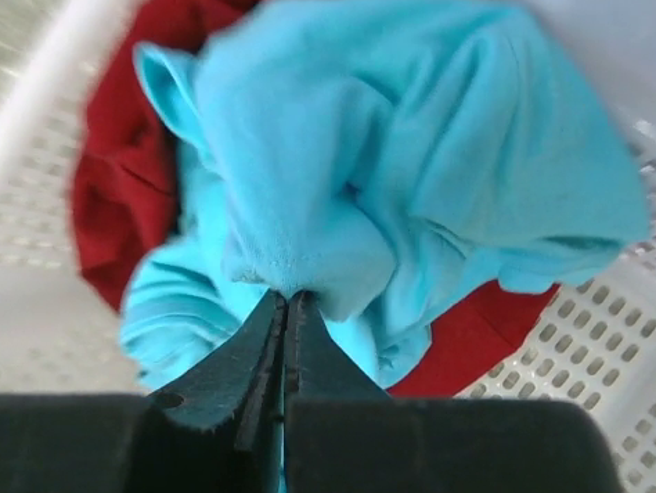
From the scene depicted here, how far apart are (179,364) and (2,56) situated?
0.257 metres

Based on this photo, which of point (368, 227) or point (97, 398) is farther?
point (368, 227)

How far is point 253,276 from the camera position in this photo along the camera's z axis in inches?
5.66

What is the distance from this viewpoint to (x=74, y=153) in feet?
0.848

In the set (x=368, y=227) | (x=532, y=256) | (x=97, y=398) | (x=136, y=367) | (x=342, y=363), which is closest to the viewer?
(x=97, y=398)

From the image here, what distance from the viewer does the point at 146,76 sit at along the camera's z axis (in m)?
0.202

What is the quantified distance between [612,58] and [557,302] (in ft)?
0.474

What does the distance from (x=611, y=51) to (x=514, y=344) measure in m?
0.154

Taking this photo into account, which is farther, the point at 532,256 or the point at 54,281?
the point at 54,281

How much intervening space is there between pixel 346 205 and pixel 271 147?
3.0 centimetres

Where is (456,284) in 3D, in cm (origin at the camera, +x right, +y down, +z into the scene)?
(4.7, 1.4, 20.4)

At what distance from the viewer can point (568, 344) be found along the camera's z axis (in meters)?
0.291

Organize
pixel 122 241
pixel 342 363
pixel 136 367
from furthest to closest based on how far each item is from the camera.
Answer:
pixel 136 367 → pixel 122 241 → pixel 342 363

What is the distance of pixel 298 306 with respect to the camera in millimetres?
126

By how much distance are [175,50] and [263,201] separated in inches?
4.19

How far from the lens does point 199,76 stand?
0.586 ft

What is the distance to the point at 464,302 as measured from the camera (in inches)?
10.92

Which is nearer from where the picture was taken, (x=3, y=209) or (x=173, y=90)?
(x=173, y=90)

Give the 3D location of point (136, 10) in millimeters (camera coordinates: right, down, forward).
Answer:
(-81, -99, 223)

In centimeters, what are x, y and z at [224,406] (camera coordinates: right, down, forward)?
(-1.4, 2.1, 7.2)

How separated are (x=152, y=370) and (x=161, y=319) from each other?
0.034m

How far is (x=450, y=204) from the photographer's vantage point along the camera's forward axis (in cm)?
18.3

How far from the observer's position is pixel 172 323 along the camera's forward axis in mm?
219
